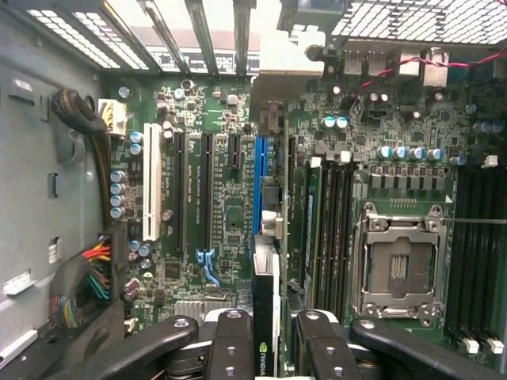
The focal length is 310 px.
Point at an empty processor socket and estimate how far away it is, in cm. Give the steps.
Location: (398, 268)
Opposite edges: (394, 318), (401, 216)
Apparent size = √((401 − 394)² + (318 − 216)²) = 102 px
True size ≈ 8.4 cm
Distance from the camera = focal length × true size ÷ apparent size = 310 × 8.4 ÷ 102 = 25.5 cm
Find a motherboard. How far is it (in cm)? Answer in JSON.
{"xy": [222, 214], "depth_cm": 24.5}
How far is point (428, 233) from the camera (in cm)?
24.7
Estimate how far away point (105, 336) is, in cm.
19.6
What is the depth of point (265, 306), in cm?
12.0
